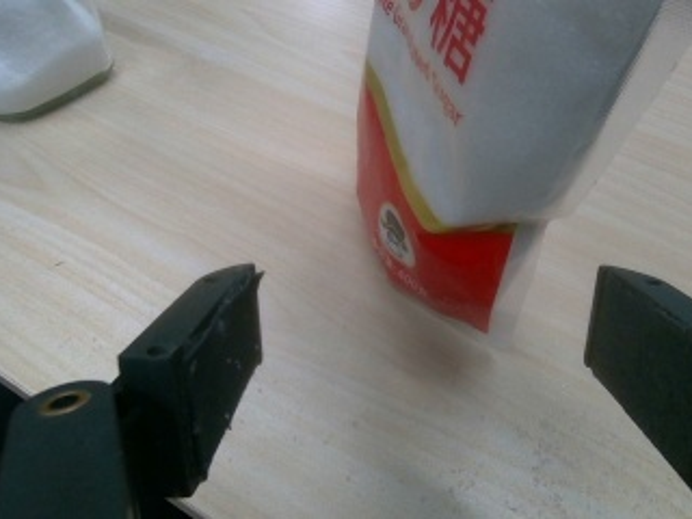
Find a white container. Give the pixel, then the depth in m. (9,52), 0.224 m
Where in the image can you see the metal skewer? Not found
Checking: how far is the bag at (485,130) from my camera right now (m)? 0.103
how far between the surface at (630,256) and the surface at (247,61)
In m, please. 0.241
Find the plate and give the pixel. Plate not visible
